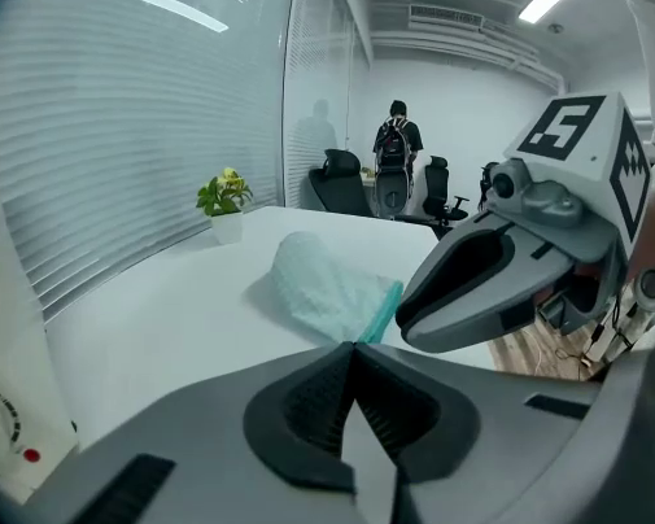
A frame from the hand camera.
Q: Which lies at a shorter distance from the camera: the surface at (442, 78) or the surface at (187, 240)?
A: surface at (187, 240)
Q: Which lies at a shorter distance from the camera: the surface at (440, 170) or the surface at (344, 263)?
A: surface at (344, 263)
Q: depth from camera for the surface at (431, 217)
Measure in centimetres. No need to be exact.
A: 245
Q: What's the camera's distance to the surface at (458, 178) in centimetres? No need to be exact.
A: 225
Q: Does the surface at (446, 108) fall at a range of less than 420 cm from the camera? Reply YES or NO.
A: YES
